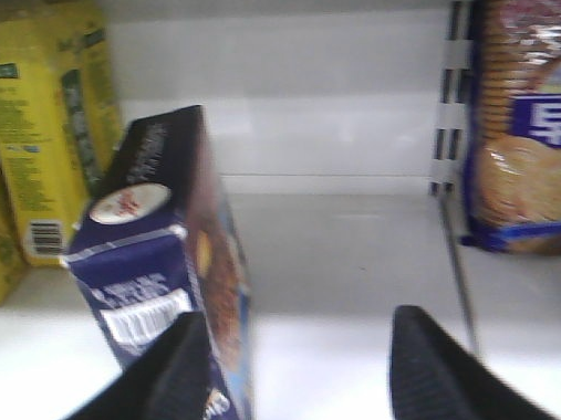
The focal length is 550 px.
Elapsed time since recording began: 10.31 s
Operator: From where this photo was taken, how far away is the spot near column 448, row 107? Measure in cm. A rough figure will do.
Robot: 43cm
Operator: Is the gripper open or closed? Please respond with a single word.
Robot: Open
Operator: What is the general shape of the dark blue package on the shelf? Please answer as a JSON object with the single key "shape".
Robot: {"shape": "rectangular box"}
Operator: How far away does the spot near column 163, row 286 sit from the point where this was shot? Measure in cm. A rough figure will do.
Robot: 20cm
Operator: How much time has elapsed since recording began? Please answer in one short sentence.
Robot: The elapsed time is 10.31 s.
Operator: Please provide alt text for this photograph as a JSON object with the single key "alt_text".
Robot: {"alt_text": "Packaged goods standing on a white shelf, viewed from a gripper's camera"}
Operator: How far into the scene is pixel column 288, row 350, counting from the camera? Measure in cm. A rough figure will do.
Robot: 31cm
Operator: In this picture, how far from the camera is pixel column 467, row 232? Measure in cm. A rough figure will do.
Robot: 41cm
